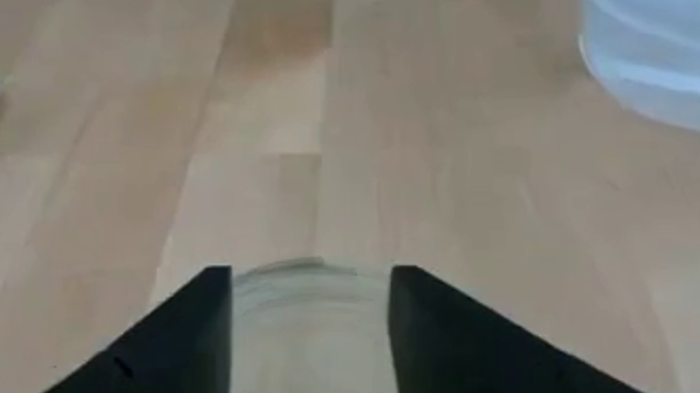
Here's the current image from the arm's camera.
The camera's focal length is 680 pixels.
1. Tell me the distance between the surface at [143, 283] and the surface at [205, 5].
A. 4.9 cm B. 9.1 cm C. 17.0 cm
C
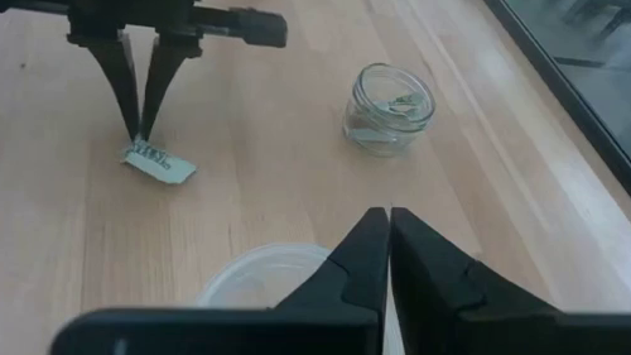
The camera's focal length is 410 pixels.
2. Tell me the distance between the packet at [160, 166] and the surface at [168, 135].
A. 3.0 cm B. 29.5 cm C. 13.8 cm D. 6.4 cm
A
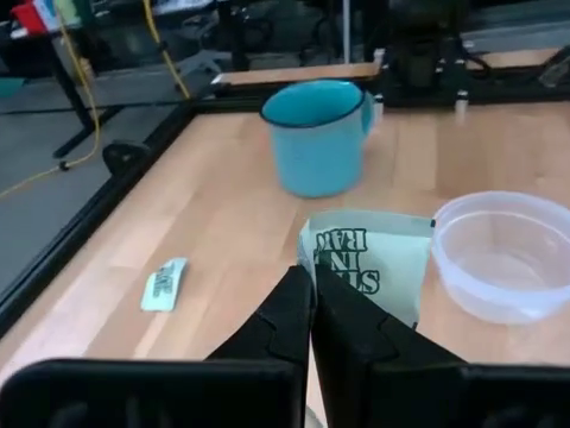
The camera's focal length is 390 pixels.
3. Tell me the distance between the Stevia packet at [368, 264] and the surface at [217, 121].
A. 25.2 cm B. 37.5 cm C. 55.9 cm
C
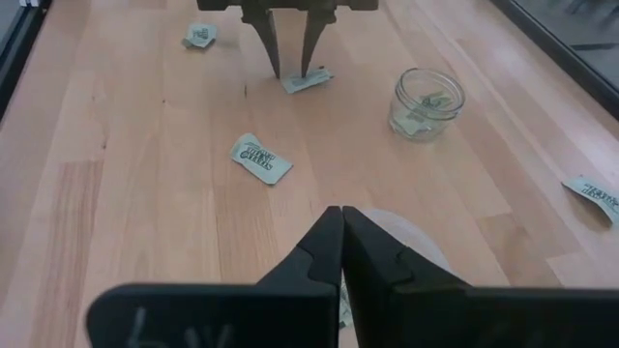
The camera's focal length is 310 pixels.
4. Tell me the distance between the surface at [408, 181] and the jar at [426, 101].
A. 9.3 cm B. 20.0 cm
A
